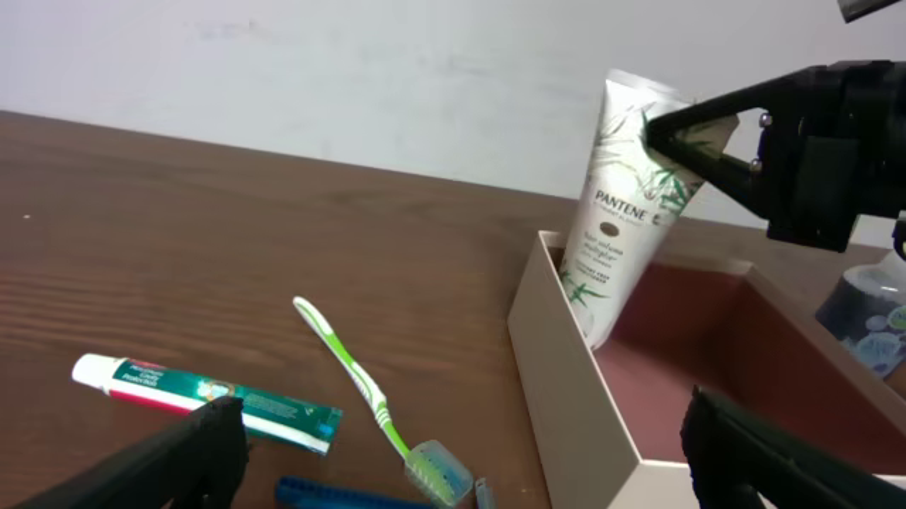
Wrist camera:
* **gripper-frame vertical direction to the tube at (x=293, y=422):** down
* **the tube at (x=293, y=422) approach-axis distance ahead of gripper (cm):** 12.0
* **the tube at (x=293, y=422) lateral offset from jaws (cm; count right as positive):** -9.1
